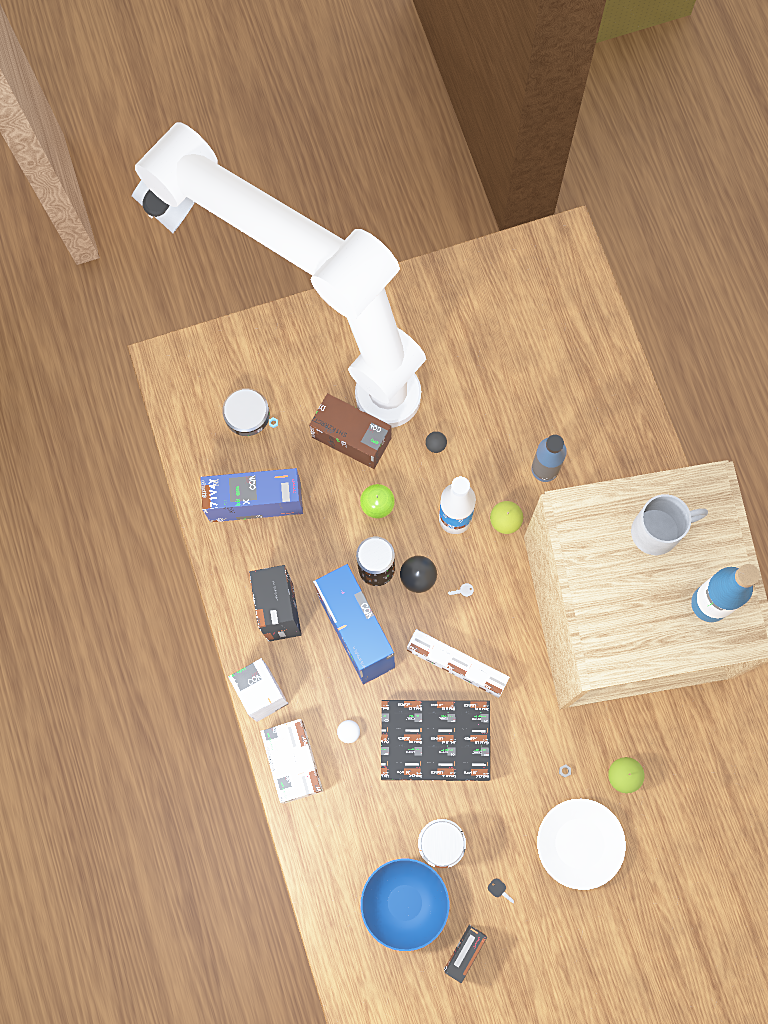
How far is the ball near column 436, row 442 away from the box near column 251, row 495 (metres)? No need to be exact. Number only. 0.4
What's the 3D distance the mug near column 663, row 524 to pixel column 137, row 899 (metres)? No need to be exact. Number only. 1.7
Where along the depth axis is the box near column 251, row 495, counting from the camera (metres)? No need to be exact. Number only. 2.3
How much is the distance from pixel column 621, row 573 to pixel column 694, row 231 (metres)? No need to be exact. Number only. 1.7
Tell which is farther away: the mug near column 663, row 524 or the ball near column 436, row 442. ball
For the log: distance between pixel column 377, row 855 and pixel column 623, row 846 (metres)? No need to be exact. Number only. 0.4
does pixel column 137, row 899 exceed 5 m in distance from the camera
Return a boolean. False
